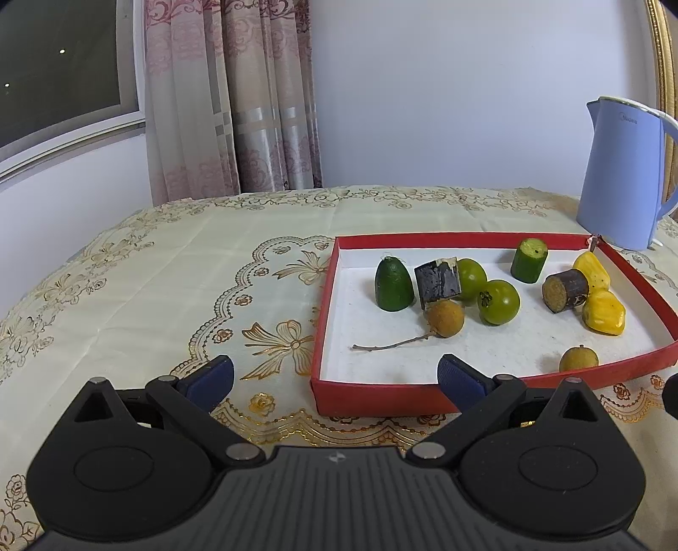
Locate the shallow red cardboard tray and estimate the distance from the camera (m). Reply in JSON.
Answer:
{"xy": [382, 401], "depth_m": 0.164}

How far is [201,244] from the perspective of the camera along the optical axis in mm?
415

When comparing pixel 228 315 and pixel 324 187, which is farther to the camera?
pixel 324 187

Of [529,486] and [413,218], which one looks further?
[413,218]

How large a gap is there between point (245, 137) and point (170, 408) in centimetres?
91.2

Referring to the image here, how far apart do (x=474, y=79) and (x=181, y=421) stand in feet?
4.045

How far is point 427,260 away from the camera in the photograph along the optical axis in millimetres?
318

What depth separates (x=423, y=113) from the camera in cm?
103.0

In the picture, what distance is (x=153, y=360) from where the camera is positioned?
8.90 inches

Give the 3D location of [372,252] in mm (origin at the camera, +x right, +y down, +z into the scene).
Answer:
(36, -30, 321)

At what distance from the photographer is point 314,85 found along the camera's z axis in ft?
3.708

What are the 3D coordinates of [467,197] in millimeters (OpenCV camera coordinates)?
(231, -149, 515)

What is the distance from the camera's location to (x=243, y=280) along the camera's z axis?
0.326 metres

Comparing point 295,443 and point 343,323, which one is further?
point 343,323

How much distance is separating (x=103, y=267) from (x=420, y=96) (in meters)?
1.124

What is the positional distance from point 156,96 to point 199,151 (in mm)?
222

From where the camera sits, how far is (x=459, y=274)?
0.821 ft

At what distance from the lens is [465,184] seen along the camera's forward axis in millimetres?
1095

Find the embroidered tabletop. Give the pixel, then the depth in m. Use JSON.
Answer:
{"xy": [170, 288], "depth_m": 0.321}
